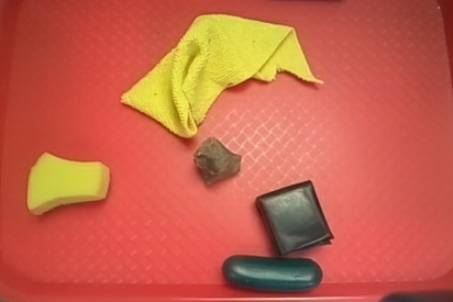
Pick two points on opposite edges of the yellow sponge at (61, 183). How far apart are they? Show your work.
True span: about 5.9 cm
Endpoints: (28, 183), (109, 183)
Span in pixels = 109 - 28 = 81 px
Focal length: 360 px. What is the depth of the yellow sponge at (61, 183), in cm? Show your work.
Distance = focal length * true span / span in pixels = 360 * 5.9 / 81 = 26.2 cm
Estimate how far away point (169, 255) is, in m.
0.280
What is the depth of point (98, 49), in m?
0.291
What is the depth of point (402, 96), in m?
0.289
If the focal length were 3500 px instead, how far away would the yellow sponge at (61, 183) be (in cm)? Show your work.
Distance = focal length * true span / span in pixels = 3500 * 5.9 / 81 = 254.9 cm
